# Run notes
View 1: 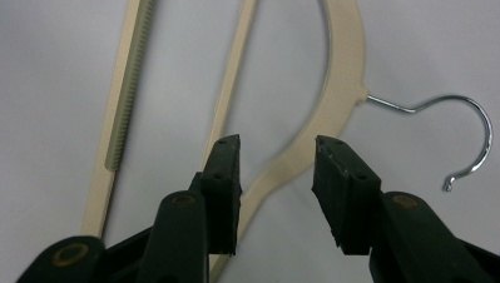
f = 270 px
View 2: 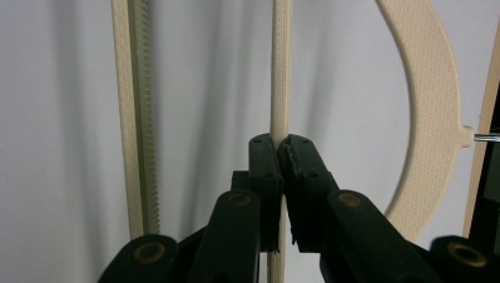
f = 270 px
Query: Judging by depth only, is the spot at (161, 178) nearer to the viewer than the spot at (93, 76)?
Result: No
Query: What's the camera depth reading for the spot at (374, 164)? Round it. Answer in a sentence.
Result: The spot at (374, 164) sits 25 cm from the camera.
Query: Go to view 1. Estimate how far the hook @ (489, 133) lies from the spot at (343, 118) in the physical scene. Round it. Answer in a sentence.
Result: The vector from the spot at (343, 118) to the hook @ (489, 133) has a length of 8 cm.
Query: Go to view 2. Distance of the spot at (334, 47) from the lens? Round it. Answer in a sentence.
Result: Along the camera's viewing axis, the spot at (334, 47) is 20 cm out.
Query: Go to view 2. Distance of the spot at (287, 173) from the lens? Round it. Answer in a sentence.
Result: From where the picture was taken, the spot at (287, 173) is about 9 cm away.
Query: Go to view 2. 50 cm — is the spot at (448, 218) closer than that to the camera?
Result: Yes
